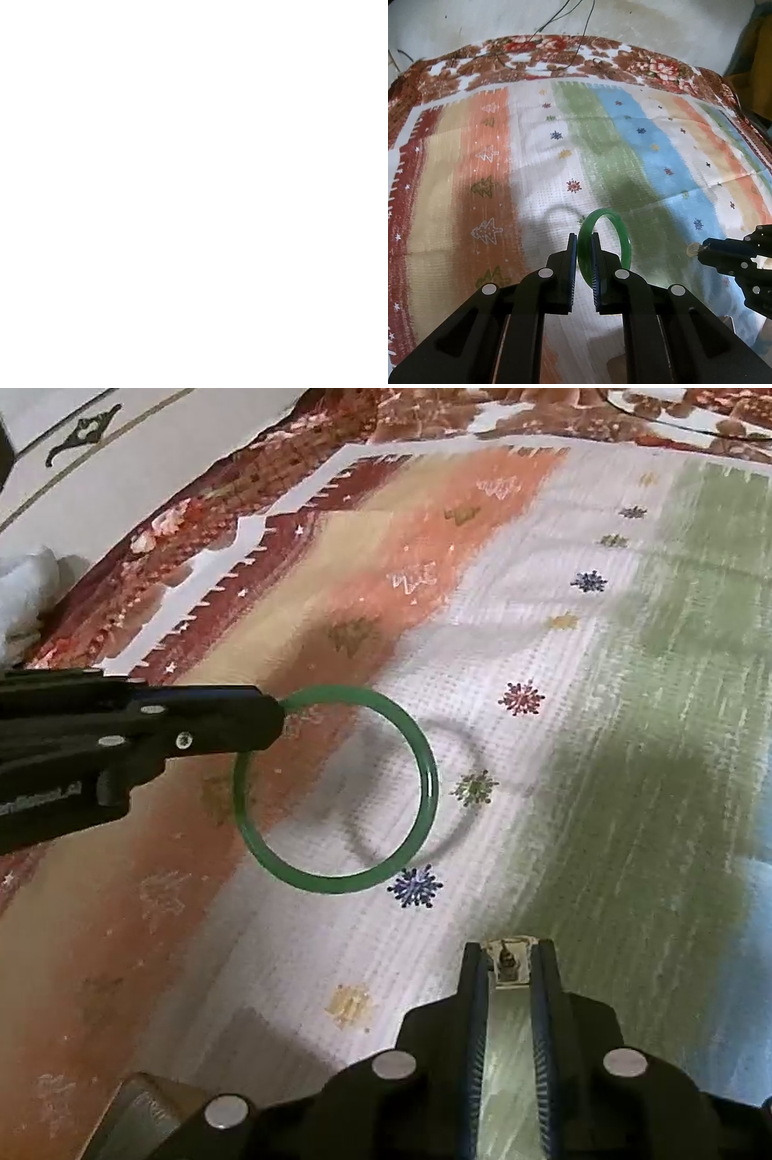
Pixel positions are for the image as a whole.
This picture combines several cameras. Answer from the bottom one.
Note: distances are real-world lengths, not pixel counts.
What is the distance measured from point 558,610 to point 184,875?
272 mm

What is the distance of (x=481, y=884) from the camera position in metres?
0.228

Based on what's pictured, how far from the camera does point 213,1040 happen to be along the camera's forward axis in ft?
0.726

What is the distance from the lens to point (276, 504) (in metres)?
0.575

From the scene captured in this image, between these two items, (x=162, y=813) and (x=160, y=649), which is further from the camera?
(x=160, y=649)

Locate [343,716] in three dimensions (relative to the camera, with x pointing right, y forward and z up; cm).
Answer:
(-2.5, 31.8, 3.4)

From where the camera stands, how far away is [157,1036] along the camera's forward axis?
228mm

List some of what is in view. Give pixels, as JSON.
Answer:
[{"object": "small gold-coloured ring", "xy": [510, 958]}]

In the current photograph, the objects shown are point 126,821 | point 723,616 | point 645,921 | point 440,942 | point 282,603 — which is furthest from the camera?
point 282,603

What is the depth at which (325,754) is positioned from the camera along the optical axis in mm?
304

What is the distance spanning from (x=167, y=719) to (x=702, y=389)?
29.53 inches

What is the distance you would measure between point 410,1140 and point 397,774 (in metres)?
0.222

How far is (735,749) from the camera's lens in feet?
0.733

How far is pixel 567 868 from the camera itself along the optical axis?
21.9cm

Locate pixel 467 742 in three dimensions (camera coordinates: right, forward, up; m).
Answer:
(0.042, 0.277, 0.016)

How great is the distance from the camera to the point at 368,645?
351 millimetres

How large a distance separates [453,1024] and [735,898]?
0.163m

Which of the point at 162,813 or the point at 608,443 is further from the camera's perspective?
the point at 608,443
